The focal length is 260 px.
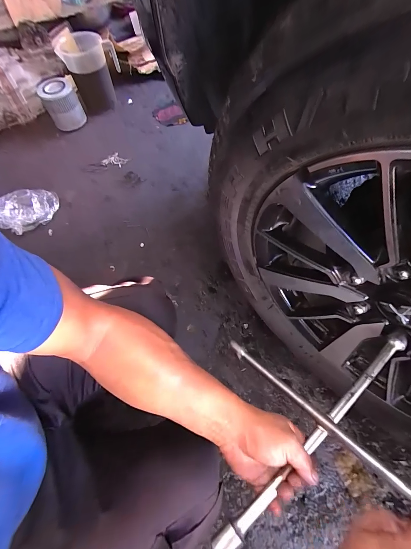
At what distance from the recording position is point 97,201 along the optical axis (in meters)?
1.057

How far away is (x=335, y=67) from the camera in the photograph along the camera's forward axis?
0.194 meters

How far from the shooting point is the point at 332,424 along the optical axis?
1.150ft

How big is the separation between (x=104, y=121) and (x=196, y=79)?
1.049 m

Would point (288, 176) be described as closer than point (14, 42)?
Yes

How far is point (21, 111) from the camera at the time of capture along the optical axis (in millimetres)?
1132

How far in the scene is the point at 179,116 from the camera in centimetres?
123.1

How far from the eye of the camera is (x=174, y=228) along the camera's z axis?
963mm

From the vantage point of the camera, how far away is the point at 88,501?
1.247 feet

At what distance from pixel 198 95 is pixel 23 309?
0.375 metres

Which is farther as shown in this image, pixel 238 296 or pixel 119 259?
pixel 119 259

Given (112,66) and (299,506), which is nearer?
(299,506)

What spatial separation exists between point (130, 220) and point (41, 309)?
0.790 metres

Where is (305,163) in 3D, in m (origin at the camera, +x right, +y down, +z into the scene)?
(0.113, -0.125, 0.294)

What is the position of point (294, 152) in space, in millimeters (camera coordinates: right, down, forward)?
(97, -132, 281)

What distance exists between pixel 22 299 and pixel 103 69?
1346mm

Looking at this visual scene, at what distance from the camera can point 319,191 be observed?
0.326 meters

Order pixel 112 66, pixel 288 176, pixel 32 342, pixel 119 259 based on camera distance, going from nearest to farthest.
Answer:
1. pixel 32 342
2. pixel 288 176
3. pixel 119 259
4. pixel 112 66

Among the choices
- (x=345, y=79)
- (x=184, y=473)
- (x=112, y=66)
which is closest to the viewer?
(x=345, y=79)

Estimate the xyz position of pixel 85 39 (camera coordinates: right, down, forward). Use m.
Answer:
(-0.528, -1.033, 1.147)

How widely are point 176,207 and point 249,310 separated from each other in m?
0.476

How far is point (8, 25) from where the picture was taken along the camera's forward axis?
3.457 feet

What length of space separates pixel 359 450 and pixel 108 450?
14.81 inches
